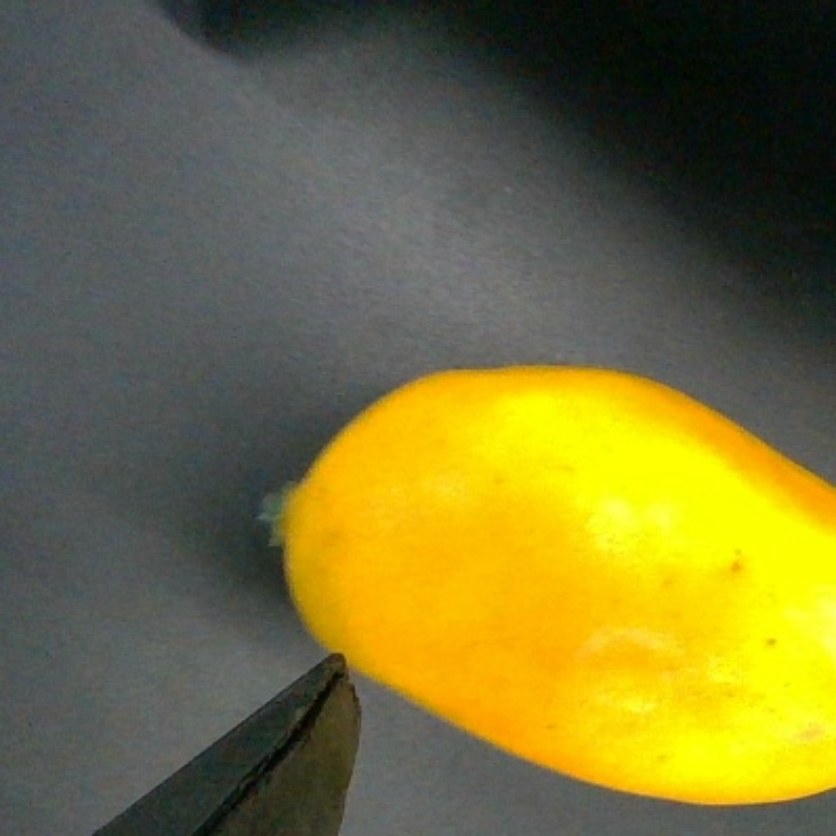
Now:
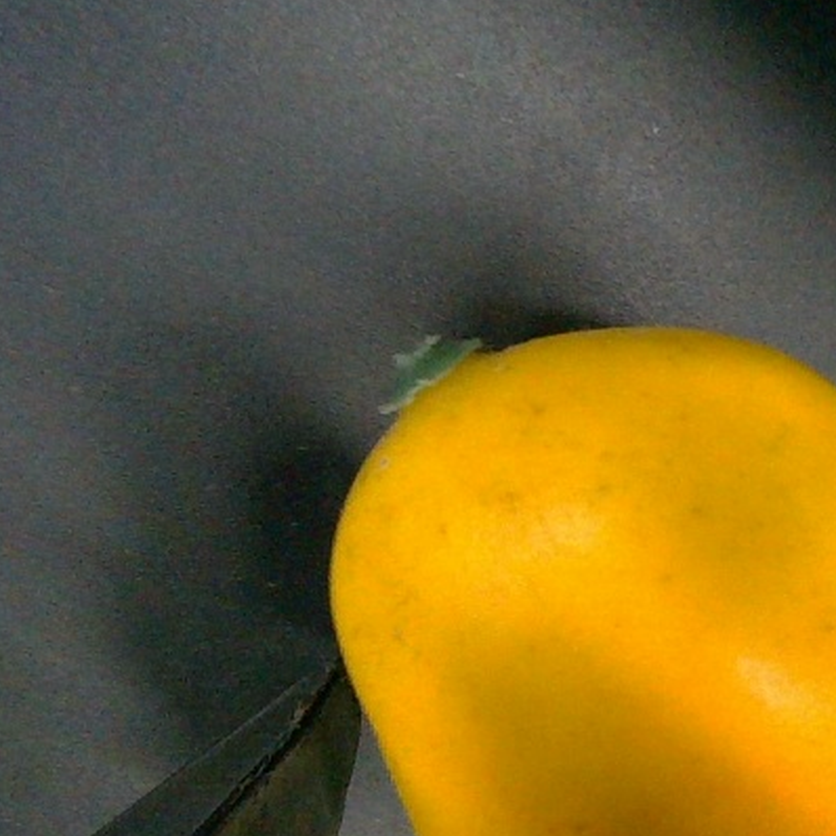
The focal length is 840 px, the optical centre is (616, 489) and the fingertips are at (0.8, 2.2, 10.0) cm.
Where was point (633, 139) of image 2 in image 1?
[496, 197]
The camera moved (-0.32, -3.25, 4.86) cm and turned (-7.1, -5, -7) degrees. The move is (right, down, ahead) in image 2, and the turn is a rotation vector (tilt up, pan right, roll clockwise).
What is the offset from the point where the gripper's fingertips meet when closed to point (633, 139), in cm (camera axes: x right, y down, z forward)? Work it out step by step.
Same point in image 1: (496, 197)
Lens distortion: small
Without the rotation = (496, 197) rotated by (7.1, 5, 7) degrees = (610, 68)
Disparity in y = 68 - 139 = -71 px
Pixels from centre = 68 - 489 = -421 px
Depth = (focal length * move down - pixels from centre * move ahead) / disparity = (840 * (-3.25) - (-421) * 4.86) / (-71) = (-2730 - (-2046.06)) / (-71) = -683.94 / (-71) = 9.6 cm
Right of the camera = (x - centre x) * depth / focal length = (633 - 616) * 9.6 / 840 = 0.2 cm
Down from the camera = (y - centre y) * depth / focal length = (139 - 489) * 9.6 / 840 = -4.0 cm
Offset = (right, down, depth) - fingertips = (0.2, -4.0, 9.6) - (0.8, 2.2, 10.0) = (-0.6, -6.2, -0.4) cm
If I closed now, would that point be between the fingertips? no
